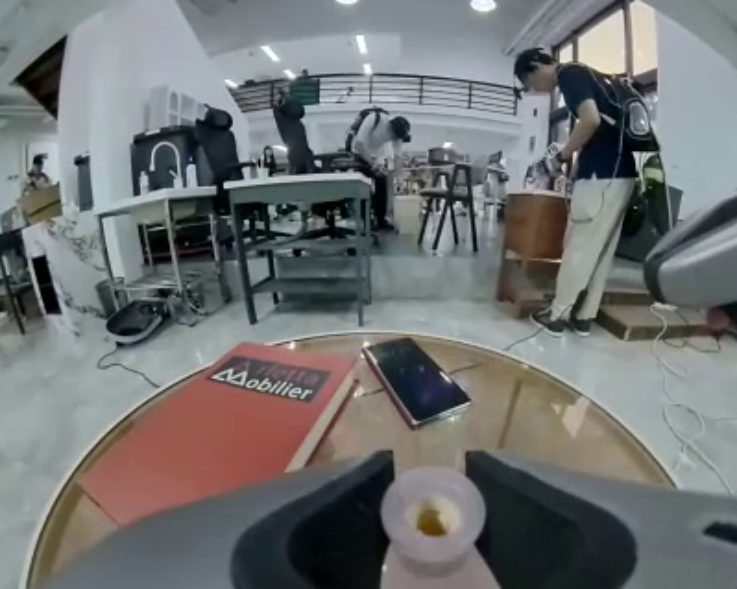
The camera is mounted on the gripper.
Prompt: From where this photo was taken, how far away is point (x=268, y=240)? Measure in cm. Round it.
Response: About 177 cm

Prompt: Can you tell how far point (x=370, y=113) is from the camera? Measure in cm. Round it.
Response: About 292 cm

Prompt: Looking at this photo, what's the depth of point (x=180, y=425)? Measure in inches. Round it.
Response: About 9 in

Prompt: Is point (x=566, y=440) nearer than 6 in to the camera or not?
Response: No

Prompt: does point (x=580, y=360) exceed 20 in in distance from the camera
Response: Yes

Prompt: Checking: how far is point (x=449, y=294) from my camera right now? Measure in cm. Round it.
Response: About 191 cm

